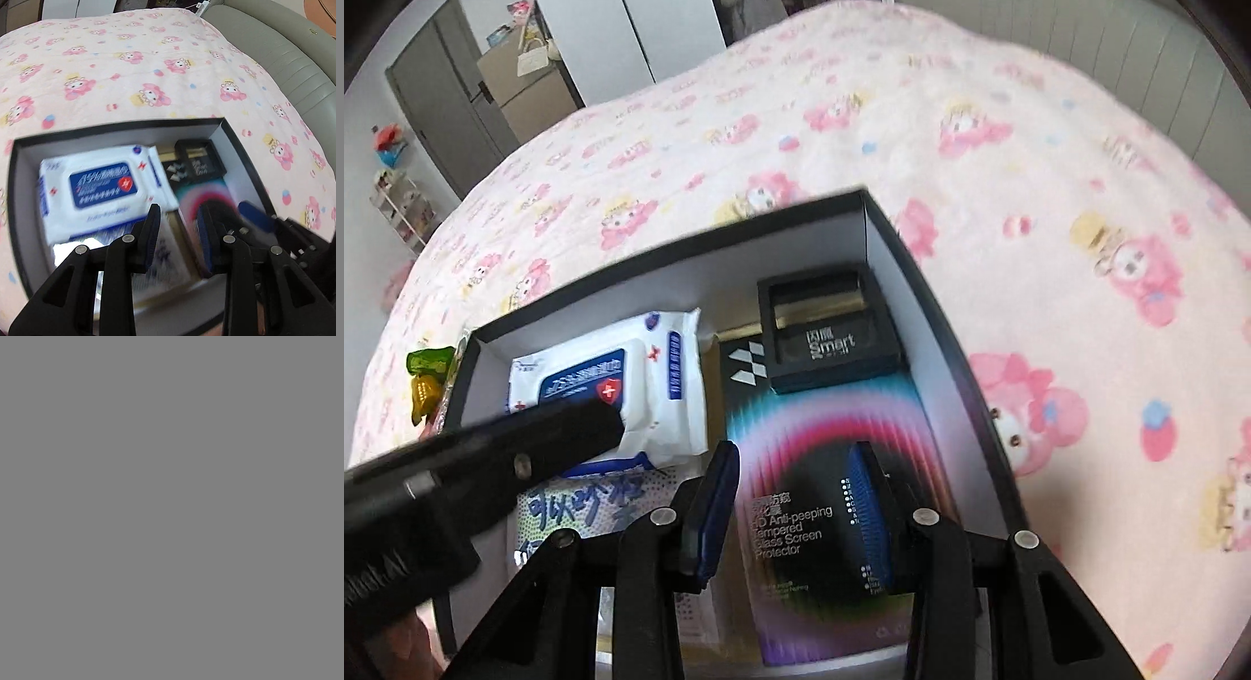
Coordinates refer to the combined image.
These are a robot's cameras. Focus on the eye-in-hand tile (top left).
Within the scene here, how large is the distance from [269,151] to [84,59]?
21.47 inches

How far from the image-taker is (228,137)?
234 mm

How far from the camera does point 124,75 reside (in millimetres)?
341

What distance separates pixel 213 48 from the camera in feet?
1.594

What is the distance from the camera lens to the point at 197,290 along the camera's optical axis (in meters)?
0.181

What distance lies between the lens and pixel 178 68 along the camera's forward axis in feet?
1.310

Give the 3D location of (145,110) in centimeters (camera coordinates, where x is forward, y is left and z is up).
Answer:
(31.2, 4.8, 12.0)

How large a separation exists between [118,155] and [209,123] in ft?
0.454

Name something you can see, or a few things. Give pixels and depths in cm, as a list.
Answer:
- box [116,129]: 17.0 cm

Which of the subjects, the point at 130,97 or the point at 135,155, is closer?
the point at 135,155

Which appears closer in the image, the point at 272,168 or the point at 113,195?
the point at 113,195

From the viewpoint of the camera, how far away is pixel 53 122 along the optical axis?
0.764 ft

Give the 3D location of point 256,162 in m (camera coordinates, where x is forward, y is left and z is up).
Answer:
(0.294, -0.184, 0.012)

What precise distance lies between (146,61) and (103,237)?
458 mm

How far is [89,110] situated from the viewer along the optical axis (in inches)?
10.67

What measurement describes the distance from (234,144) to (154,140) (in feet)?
0.395

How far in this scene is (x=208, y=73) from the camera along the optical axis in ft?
1.321

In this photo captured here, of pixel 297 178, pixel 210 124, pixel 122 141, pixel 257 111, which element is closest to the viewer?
pixel 122 141
